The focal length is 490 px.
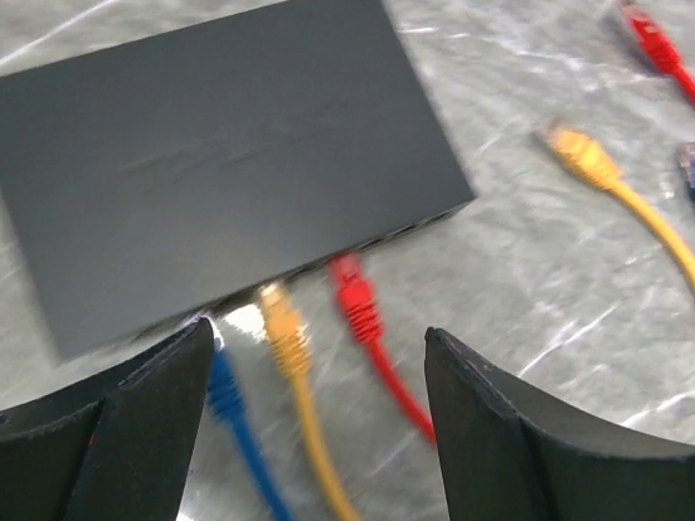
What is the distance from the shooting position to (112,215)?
16.4 centimetres

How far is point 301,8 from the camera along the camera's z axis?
19.3cm

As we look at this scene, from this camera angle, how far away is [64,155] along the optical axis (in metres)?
0.165

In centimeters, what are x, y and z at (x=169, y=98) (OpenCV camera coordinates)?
(-6.4, -5.8, 17.5)

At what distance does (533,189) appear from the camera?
0.226 meters

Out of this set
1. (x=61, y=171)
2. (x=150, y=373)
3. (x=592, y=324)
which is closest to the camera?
(x=150, y=373)

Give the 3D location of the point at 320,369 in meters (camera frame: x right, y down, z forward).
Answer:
(-0.011, 0.042, 0.190)

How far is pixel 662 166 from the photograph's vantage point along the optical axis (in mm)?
242

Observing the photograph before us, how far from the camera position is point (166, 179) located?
0.170m

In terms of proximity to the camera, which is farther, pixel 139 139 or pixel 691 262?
pixel 691 262

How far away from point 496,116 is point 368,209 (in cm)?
9.1

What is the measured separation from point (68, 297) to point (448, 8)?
0.208 m

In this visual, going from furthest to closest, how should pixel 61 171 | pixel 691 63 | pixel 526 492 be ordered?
pixel 691 63, pixel 61 171, pixel 526 492

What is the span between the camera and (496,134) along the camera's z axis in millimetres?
228

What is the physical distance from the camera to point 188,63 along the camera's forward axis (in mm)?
179

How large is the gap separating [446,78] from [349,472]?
0.577ft

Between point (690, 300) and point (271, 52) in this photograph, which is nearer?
point (271, 52)

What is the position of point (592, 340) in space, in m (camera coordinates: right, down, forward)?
(0.107, 0.035, 0.216)

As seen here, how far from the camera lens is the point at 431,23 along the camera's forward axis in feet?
0.768

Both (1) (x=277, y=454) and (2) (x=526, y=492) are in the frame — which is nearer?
(2) (x=526, y=492)

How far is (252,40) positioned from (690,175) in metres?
0.213

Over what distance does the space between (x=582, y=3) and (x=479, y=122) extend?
0.307 ft

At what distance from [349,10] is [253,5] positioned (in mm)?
49
